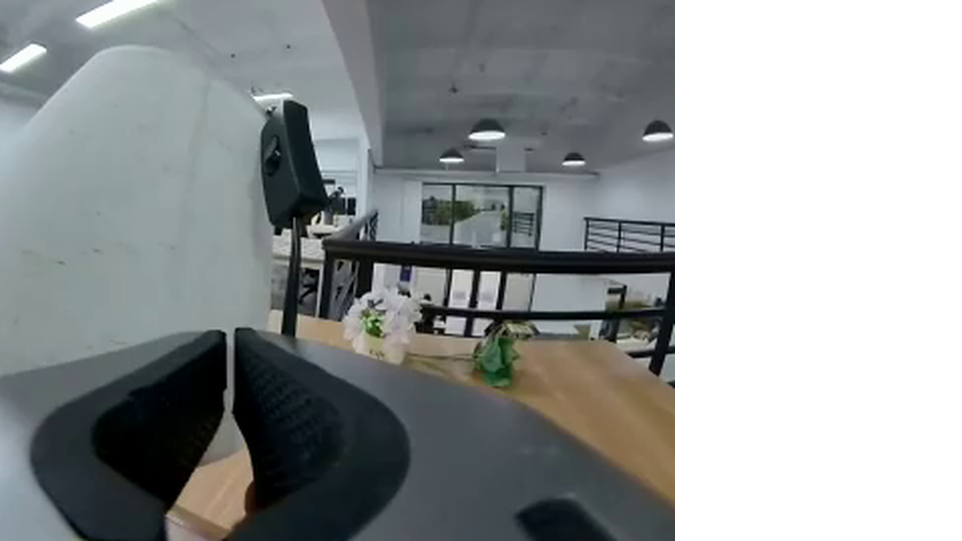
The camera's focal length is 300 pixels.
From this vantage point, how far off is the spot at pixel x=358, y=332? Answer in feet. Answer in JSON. {"result_ft": 2.7}
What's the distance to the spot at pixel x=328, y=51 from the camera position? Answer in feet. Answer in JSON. {"result_ft": 14.5}
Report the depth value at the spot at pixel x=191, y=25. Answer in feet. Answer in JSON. {"result_ft": 10.4}
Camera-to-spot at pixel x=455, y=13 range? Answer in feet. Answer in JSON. {"result_ft": 10.9}
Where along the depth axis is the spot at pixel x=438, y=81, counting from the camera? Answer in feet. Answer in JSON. {"result_ft": 17.1}
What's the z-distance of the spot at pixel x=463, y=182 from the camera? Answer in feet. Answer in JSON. {"result_ft": 21.1}
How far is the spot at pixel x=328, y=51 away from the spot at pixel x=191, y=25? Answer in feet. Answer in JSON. {"result_ft": 7.8}
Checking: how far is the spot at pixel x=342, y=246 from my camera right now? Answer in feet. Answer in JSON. {"result_ft": 4.0}
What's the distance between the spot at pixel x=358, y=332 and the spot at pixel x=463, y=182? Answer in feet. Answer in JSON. {"result_ft": 21.2}
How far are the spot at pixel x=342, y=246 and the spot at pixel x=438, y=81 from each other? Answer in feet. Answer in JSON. {"result_ft": 18.2}
